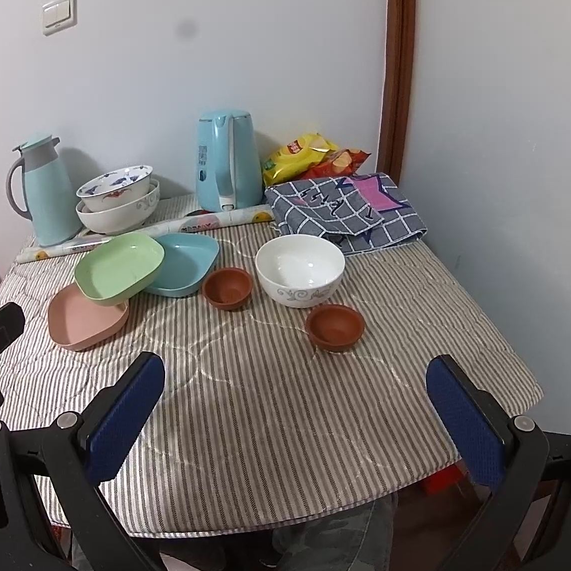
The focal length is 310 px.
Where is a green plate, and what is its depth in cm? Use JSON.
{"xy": [124, 265], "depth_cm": 44.1}
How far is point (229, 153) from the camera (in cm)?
50.5
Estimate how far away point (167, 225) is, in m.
0.557
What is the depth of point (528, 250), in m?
0.430
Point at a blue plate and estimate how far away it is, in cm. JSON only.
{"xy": [190, 254], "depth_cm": 50.9}
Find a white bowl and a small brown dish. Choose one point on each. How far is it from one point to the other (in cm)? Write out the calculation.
White bowl: at (299, 270), depth ≈ 45.9 cm
Small brown dish: at (227, 288), depth ≈ 44.3 cm
Difference in the image plane ≈ 10.9 cm
Depth difference = 45.9 - 44.3 = 1.6 cm
Total distance = sqrt(difference in the image plane^2 + depth difference^2) = sqrt(10.9^2 + 1.6^2) = 11.0 cm
